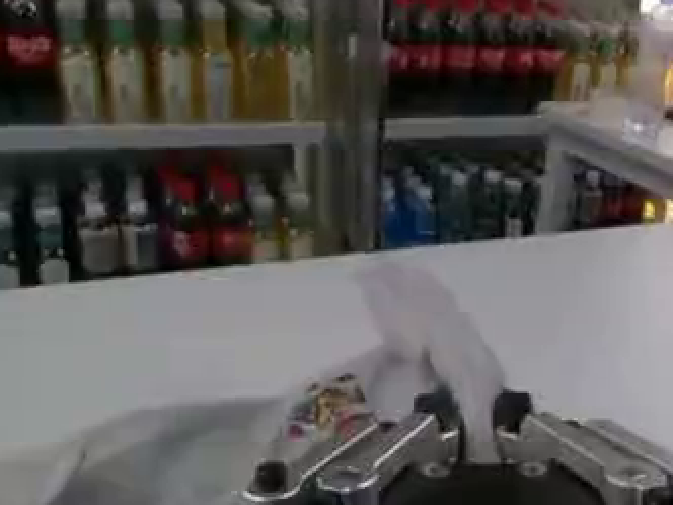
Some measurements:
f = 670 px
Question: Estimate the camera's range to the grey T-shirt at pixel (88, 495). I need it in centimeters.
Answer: 28.2 cm

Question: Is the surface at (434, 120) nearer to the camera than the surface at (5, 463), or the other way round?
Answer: the surface at (5, 463)

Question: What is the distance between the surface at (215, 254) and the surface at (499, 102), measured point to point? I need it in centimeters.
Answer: 65.4 cm

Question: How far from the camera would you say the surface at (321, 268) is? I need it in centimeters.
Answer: 52.0 cm

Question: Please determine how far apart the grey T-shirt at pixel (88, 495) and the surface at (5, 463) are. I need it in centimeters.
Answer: 5.7 cm

